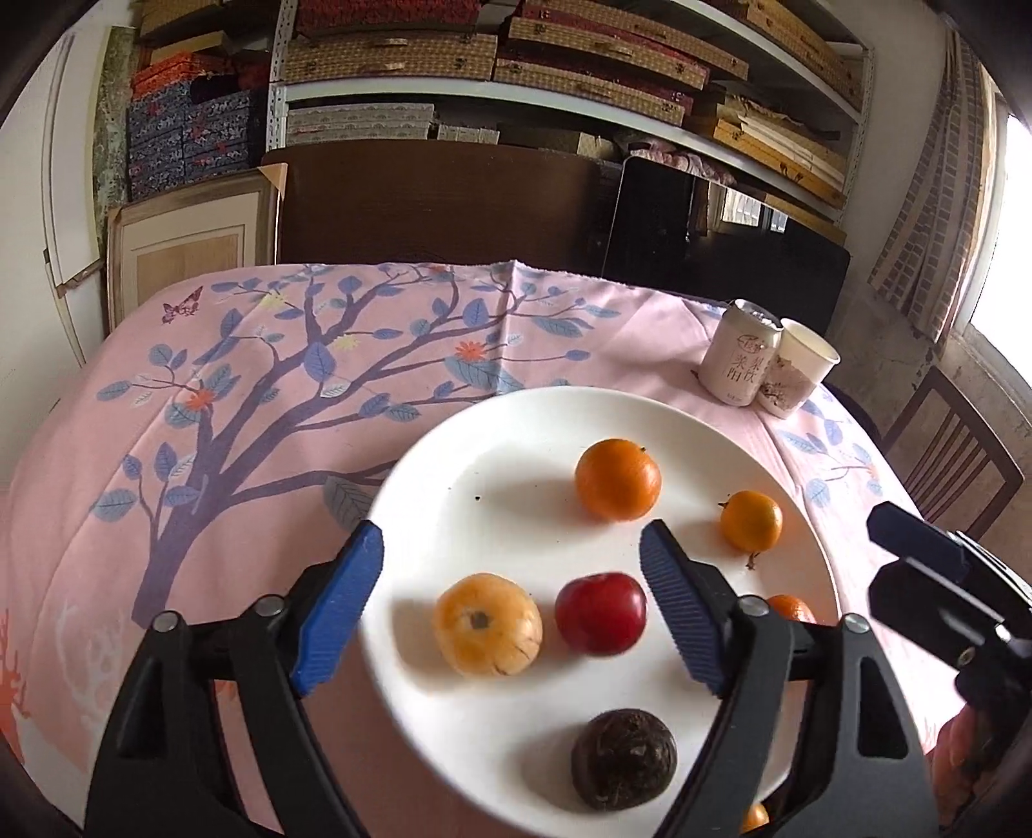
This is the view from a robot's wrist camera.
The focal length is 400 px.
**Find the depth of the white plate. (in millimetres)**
216

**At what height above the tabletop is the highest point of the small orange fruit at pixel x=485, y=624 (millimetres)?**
41

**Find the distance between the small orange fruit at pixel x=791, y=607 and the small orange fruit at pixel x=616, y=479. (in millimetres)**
112

